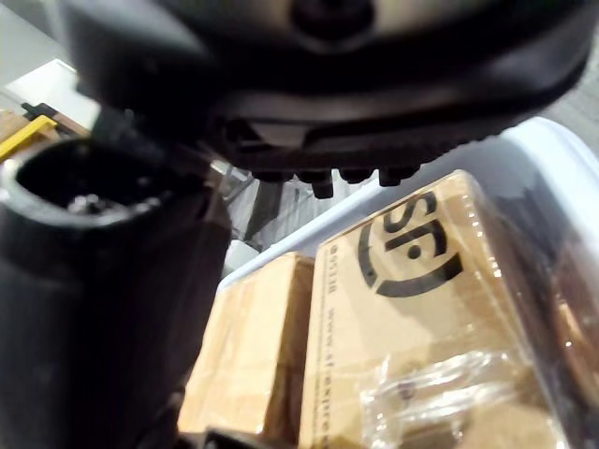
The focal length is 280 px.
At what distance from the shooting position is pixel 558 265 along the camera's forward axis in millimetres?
138

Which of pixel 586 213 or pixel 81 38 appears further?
pixel 586 213

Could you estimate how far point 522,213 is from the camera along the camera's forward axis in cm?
16.7

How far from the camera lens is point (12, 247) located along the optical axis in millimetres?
45

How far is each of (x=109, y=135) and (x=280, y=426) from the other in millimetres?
186

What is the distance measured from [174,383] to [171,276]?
0.032 meters

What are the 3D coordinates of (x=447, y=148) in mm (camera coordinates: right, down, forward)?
(33, -19, 65)

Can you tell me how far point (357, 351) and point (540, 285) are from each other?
0.100 m

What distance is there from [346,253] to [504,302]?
0.100 m

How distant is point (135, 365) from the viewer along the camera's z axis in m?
0.060

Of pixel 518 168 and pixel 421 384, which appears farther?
pixel 518 168

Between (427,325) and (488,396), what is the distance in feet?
0.118

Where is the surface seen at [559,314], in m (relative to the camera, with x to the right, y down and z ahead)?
(0.121, 0.041, 0.133)

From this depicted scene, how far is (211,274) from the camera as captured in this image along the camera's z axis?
7.4cm

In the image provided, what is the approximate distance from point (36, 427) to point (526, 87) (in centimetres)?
11.0

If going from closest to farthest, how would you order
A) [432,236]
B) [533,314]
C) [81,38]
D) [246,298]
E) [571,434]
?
[81,38] → [571,434] → [533,314] → [432,236] → [246,298]

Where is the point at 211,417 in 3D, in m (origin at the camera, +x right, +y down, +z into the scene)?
(-0.070, 0.140, 0.209)

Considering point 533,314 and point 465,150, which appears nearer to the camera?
point 533,314

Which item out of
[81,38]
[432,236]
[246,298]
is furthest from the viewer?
[246,298]

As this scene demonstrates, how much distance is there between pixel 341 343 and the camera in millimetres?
169

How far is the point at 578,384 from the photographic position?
0.112 metres

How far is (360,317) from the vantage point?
0.550 feet

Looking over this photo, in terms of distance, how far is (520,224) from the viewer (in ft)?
0.551
